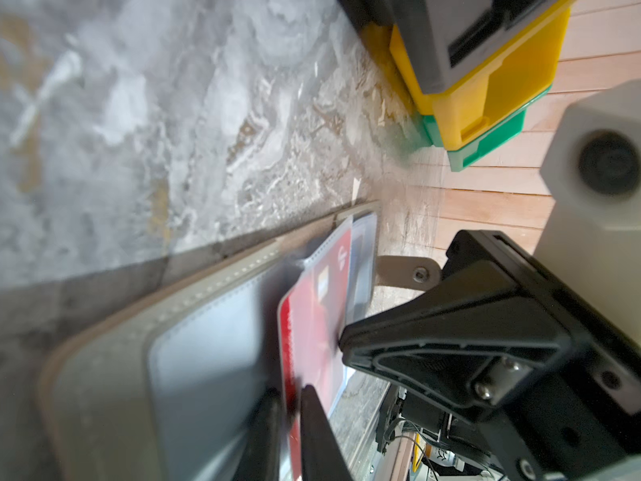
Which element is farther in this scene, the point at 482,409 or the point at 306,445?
the point at 482,409

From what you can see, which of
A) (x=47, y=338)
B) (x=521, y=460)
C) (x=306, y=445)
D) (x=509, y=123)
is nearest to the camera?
(x=47, y=338)

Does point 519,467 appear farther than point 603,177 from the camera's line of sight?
Yes

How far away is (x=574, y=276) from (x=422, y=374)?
0.250 feet

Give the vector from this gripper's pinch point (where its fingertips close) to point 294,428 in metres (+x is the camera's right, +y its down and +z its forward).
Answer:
(0.002, 0.009, 0.002)

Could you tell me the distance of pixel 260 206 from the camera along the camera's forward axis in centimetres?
7.7

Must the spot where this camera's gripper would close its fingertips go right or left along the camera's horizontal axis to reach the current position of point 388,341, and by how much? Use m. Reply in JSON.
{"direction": "right", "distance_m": 0.040}

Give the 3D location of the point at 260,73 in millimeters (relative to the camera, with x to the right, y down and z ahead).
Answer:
(-16, -40, 69)

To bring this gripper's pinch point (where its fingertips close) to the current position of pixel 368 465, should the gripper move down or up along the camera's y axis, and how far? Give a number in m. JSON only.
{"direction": "down", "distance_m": 0.222}

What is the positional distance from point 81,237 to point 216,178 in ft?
0.096

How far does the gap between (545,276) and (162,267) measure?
164 millimetres

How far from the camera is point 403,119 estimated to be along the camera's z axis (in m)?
0.201

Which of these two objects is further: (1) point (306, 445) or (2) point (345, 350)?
(2) point (345, 350)

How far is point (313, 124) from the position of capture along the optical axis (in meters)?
0.096

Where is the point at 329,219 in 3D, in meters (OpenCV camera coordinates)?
(0.003, -0.008, 0.114)

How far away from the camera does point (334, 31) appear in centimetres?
9.8

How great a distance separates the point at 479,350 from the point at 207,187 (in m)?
0.119

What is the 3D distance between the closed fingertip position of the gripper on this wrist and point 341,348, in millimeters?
41

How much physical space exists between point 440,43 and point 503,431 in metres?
0.154

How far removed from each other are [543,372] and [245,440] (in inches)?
4.71

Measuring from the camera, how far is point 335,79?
103 mm

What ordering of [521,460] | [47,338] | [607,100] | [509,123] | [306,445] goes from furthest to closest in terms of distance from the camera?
[509,123] → [521,460] → [607,100] → [306,445] → [47,338]

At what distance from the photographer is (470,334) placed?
4.54 inches

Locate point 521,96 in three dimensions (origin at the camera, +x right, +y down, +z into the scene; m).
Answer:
(0.135, -0.091, 0.205)

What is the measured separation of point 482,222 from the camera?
672mm

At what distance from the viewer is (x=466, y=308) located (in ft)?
0.412

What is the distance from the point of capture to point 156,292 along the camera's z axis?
0.052 metres
